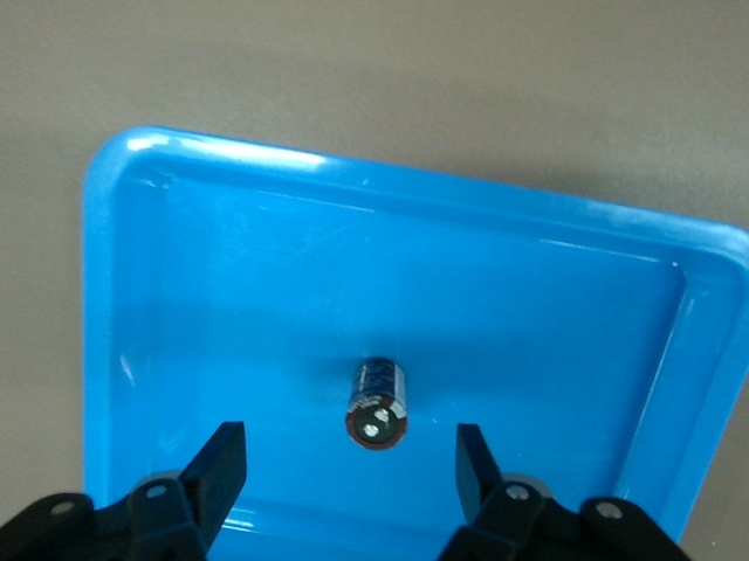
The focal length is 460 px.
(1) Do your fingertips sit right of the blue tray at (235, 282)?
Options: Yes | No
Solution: Yes
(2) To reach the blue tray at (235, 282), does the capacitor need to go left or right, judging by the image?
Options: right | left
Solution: left
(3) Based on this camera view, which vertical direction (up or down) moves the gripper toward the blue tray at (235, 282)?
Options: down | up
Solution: up
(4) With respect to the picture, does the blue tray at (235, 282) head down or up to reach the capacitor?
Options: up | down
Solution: down
